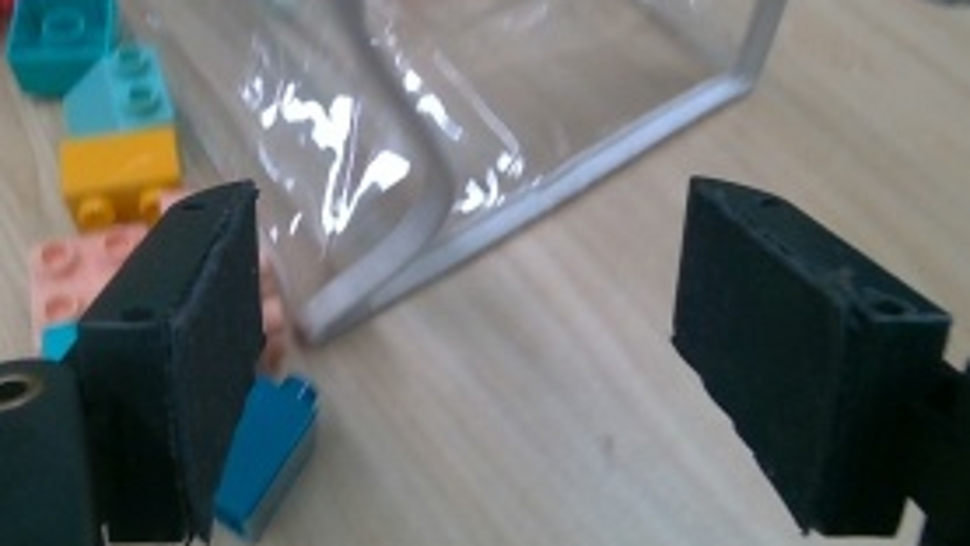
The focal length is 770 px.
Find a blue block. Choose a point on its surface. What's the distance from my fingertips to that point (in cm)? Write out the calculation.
Where the fingertips would meet: pixel (465, 223), depth ≈ 11.2 cm
Blue block: pixel (267, 453), depth ≈ 17.1 cm
Forward = object depth - fingertip depth = 17.1 - 11.2 = 5.9 cm
Right of the fingertips ≈ -4.0 cm
Down from the fingertips ≈ 5.5 cm
Straight-line distance = sqrt(forward^2 + right^2 + down^2) = sqrt(5.9^2 + (-4.0)^2 + 5.5^2) = 9.0 cm
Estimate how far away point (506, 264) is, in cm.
24.4
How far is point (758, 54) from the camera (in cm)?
28.8
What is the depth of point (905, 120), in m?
0.30
